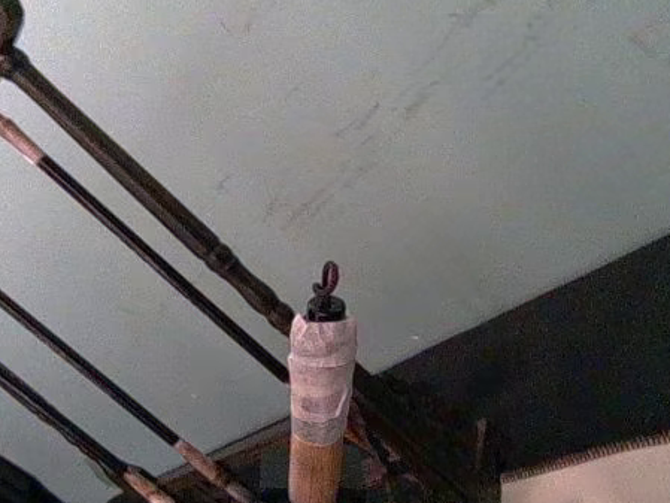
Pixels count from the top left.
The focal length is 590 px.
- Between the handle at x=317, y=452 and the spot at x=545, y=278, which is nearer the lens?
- The handle at x=317, y=452
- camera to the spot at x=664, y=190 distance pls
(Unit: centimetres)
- 37.3 centimetres
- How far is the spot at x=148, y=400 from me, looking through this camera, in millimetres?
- 698 millimetres
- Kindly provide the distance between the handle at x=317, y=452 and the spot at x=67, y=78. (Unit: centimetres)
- 40.8 centimetres
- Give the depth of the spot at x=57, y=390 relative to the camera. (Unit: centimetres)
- 75.7 centimetres
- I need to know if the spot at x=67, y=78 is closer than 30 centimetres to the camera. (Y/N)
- N
